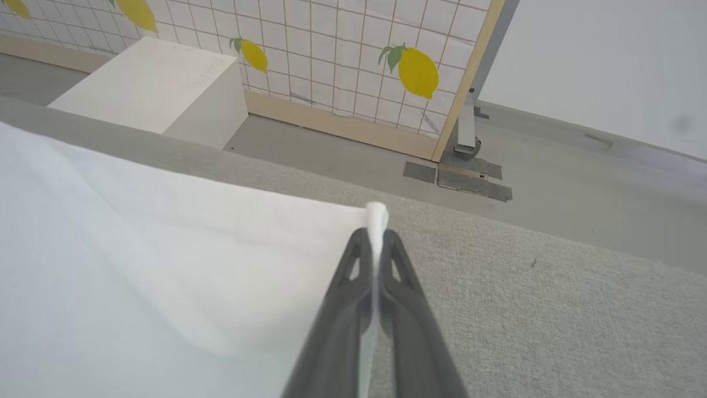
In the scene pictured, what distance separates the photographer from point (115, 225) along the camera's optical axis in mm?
183

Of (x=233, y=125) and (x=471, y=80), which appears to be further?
(x=233, y=125)

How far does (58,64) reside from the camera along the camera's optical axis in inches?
33.47

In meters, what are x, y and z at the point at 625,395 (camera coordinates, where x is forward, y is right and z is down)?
(0.152, 0.135, 0.097)

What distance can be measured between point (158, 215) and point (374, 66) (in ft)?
1.757

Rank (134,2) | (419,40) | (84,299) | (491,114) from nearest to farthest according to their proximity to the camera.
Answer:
(84,299) → (419,40) → (134,2) → (491,114)

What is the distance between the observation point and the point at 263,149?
750 mm

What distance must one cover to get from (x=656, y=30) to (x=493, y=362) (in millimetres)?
779

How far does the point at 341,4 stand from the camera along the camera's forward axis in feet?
1.845

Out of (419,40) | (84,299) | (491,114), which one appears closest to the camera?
(84,299)

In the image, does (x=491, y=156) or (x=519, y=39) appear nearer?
(x=519, y=39)

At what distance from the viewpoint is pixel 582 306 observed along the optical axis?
0.186 meters

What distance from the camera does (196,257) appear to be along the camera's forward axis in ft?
0.564

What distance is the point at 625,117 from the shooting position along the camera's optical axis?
2.397 ft

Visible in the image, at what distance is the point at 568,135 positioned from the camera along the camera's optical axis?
2.736 feet

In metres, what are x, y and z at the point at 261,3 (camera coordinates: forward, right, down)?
(0.598, -0.163, -0.348)

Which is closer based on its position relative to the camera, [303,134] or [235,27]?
[235,27]

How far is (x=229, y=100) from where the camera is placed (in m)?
0.710

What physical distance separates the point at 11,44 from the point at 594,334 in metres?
1.290

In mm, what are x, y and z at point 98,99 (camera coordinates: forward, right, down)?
(579, -443, -173)

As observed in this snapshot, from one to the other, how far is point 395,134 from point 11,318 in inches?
26.27

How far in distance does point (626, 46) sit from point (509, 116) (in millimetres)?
270

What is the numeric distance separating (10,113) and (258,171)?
216 mm
